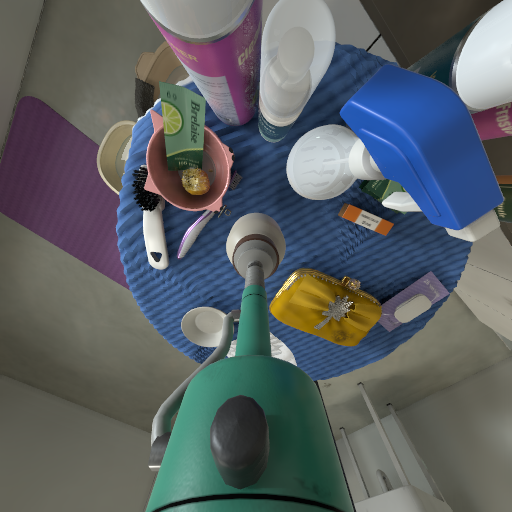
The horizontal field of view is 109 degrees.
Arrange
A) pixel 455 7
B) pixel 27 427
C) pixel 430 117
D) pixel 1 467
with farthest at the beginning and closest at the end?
pixel 27 427 → pixel 1 467 → pixel 455 7 → pixel 430 117

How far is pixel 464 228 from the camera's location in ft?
0.32

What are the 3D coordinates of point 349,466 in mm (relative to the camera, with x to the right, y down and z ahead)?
(824, 1855, 1608)

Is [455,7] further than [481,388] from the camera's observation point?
No

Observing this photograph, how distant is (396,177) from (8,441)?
2.48 meters

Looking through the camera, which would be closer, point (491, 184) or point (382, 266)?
point (491, 184)

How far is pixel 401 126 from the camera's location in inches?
3.20

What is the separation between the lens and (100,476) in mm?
1394

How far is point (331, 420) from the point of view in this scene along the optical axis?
165.4 centimetres

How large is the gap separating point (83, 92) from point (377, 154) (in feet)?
3.79

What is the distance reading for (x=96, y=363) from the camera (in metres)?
1.36

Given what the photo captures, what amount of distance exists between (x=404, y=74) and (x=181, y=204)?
0.851 ft

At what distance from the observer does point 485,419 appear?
123.8cm

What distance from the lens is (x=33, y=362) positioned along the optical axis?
4.465 ft

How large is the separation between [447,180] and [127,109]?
1.08 meters

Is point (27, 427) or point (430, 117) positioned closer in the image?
point (430, 117)

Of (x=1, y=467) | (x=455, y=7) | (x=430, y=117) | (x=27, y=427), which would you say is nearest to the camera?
(x=430, y=117)

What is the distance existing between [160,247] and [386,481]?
6.776ft

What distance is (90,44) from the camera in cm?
67.7

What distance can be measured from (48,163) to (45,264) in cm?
57.3

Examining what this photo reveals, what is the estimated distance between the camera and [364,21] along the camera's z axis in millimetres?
317

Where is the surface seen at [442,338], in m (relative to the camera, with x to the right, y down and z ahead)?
(1.282, 0.567, 1.254)

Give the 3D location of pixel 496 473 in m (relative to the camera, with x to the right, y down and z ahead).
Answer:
(1.446, 1.308, 1.097)
